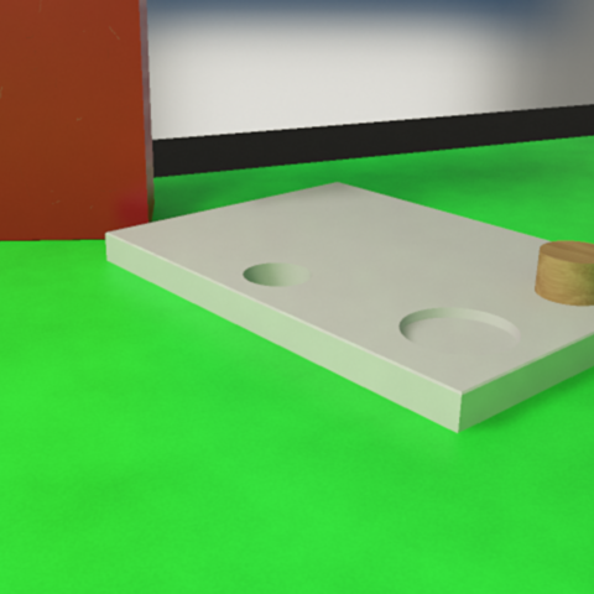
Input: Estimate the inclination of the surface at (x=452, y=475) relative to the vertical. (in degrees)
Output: roughly 90 deg
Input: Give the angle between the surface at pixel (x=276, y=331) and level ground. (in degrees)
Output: roughly 90 deg
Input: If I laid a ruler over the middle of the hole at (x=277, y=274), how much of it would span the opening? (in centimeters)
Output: roughly 2.1 cm
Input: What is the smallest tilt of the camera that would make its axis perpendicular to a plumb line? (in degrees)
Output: roughly 21 deg
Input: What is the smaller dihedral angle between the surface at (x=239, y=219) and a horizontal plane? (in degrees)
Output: roughly 0 deg
